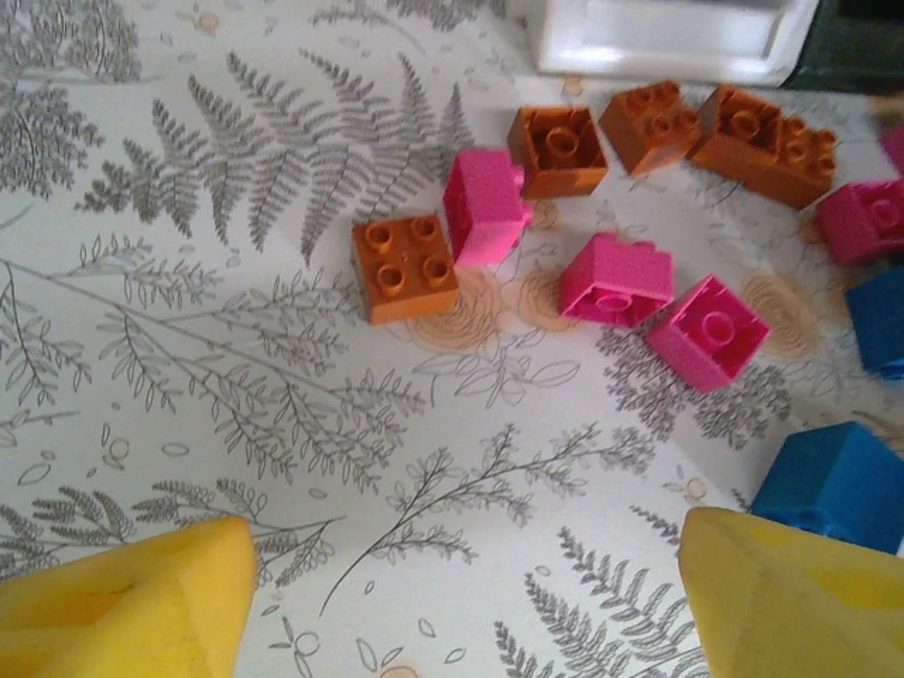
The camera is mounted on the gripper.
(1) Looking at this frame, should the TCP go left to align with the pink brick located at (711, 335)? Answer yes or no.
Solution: No.
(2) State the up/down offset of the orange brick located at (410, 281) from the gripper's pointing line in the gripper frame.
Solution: 7 mm up.
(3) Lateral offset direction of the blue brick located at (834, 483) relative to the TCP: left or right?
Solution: Right.
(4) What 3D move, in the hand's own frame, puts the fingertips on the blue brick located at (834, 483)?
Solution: 125 mm right; 51 mm down; 75 mm forward.
